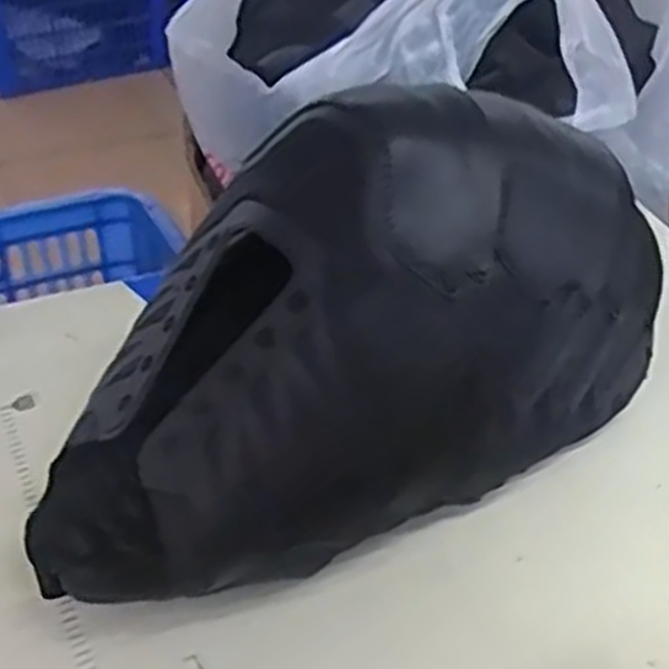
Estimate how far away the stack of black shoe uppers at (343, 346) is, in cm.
44.9
